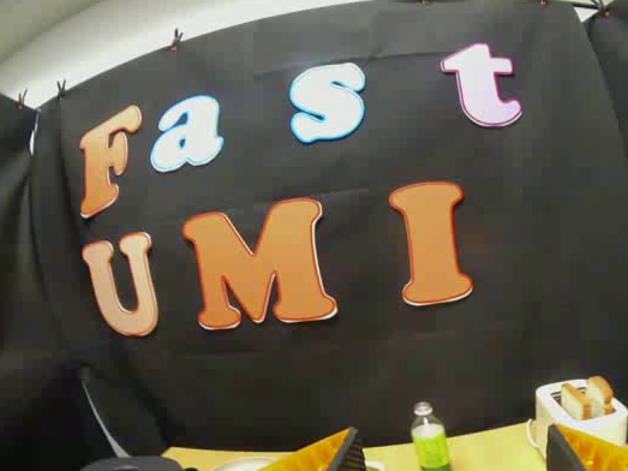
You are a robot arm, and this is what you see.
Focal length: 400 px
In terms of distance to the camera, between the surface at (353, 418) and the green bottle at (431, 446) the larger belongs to the surface at (353, 418).
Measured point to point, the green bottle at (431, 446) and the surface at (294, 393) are 43.1 cm apart.
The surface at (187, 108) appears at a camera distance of 100.7 cm.
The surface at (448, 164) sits 85.3 cm from the camera.
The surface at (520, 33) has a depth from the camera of 85.4 cm.
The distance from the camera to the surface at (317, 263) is 90.5 cm.
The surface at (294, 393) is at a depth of 91.6 cm.
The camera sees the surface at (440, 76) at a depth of 87.9 cm.
